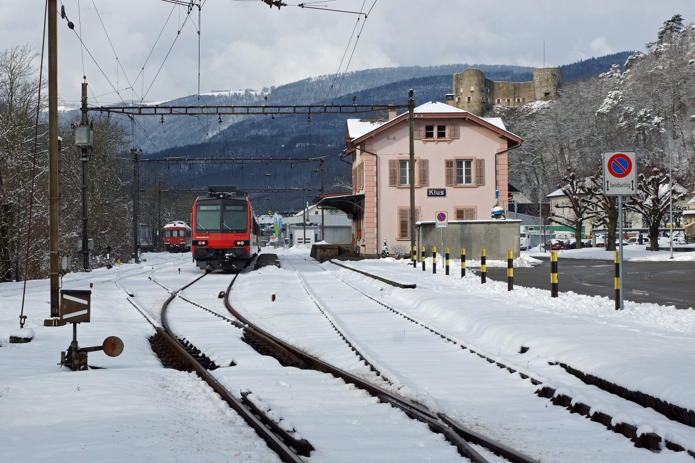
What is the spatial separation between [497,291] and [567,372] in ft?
30.7

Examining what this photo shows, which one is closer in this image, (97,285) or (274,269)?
(97,285)

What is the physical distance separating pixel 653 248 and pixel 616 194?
3430 cm

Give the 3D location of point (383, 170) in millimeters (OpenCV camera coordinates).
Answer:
(2281, -3869, 44688)

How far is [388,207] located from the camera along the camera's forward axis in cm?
4450

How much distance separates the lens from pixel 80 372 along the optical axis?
8.00 m

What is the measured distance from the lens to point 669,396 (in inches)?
232

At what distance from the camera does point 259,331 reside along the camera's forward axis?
1162 cm

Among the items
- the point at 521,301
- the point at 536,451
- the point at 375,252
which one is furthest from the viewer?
the point at 375,252

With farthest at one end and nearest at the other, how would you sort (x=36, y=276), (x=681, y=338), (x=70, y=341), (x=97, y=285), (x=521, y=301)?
(x=36, y=276) > (x=97, y=285) > (x=521, y=301) > (x=70, y=341) > (x=681, y=338)

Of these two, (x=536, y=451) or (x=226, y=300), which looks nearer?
(x=536, y=451)

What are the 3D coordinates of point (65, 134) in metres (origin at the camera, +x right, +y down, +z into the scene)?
(-21.12, -7.29, 53.16)

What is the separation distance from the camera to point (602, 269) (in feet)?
89.9

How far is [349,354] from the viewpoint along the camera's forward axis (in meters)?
9.27

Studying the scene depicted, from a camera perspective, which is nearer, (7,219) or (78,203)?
(7,219)

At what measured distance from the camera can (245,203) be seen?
31.4 m

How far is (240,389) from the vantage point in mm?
7133

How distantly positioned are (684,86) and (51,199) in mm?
79530

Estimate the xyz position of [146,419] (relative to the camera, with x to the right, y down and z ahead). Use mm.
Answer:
(-1652, 1540, 5820)

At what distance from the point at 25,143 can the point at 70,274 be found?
231 inches

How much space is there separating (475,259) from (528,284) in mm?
11503

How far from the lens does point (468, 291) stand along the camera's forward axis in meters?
17.8

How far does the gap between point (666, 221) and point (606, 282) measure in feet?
179
